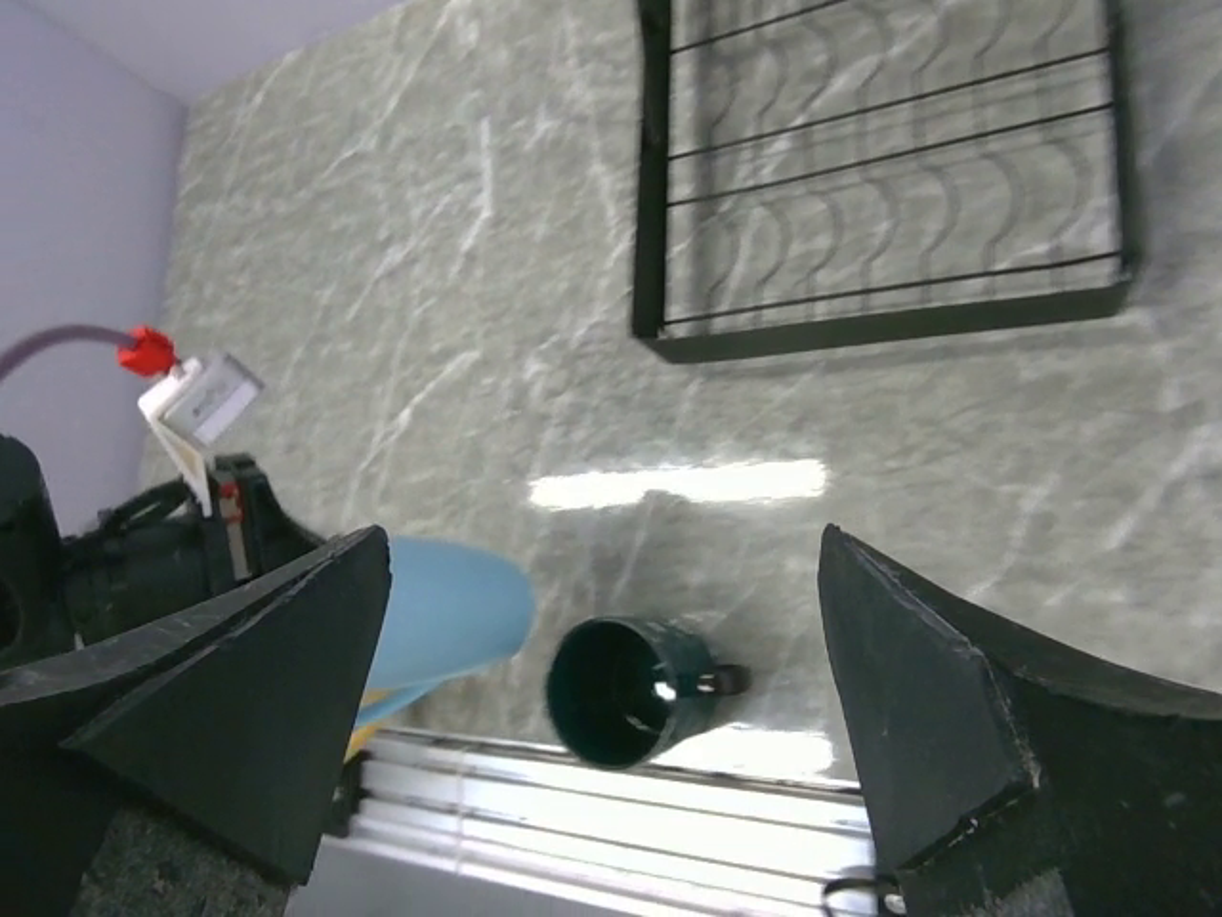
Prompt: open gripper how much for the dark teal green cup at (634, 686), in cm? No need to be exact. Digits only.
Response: 10

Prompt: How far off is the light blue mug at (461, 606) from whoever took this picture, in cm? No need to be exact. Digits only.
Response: 39

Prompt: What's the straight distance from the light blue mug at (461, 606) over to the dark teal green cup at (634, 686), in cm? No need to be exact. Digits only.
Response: 16

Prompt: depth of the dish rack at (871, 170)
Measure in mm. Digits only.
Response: 507

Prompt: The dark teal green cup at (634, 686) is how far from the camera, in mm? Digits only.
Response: 503

